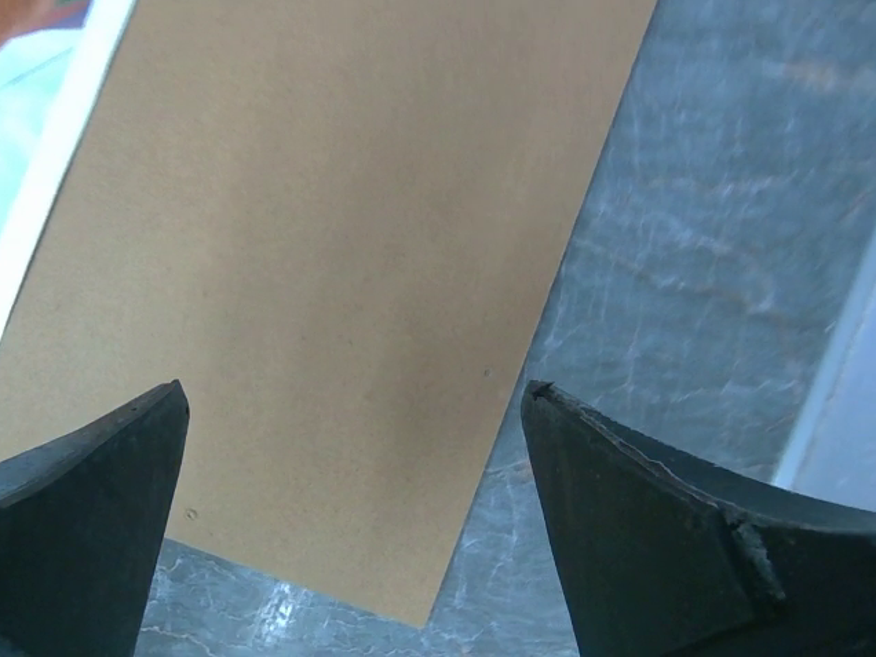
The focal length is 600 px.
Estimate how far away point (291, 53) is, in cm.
25.3
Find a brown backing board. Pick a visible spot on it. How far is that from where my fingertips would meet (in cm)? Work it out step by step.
Where the fingertips would meet: pixel (352, 395), depth ≈ 15.0 cm
Brown backing board: pixel (311, 223), depth ≈ 25.5 cm
Ahead = object depth - fingertip depth = 25.5 - 15.0 = 10.5 cm
Right of the fingertips ≈ -1.9 cm
Down from the fingertips ≈ -6.2 cm
Straight-line distance = √(ahead² + right² + down²) = √(10.5² + (-1.9)² + (-6.2)²) = 12.3 cm
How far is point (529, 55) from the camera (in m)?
0.252
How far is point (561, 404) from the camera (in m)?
0.124
